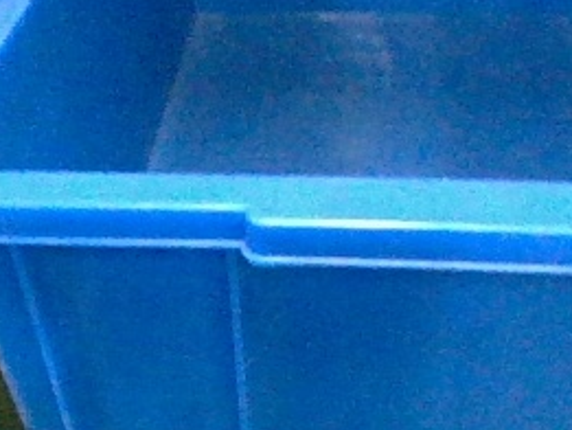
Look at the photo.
**how far away is pixel x=310, y=310 from the camera in this shot
Report lengths in centimeters.**
26.6 centimetres

**How far back from the lens is the box at x=288, y=229, in centimeters?**
23.4 centimetres

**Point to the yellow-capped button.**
I'd need a view that shows the yellow-capped button, and this one doesn't.

**please estimate depth for pixel x=25, y=255
Report lengths in centimeters.**
26.1 centimetres

